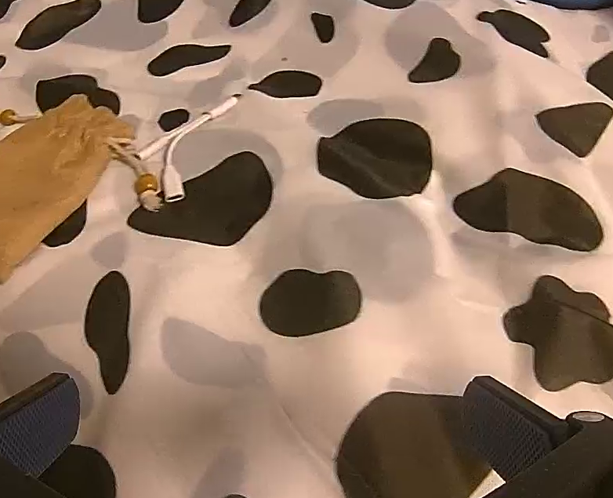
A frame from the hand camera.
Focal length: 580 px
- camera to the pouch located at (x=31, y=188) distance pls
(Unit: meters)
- Close to 0.310 meters.
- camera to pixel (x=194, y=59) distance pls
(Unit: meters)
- Close to 0.417 meters.
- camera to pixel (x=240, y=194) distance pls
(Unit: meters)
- Close to 0.324 meters.
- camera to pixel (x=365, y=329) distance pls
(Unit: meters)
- Close to 0.258 meters.
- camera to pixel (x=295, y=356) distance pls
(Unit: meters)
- Close to 0.256 meters.
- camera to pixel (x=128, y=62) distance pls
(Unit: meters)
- Close to 0.419 meters.
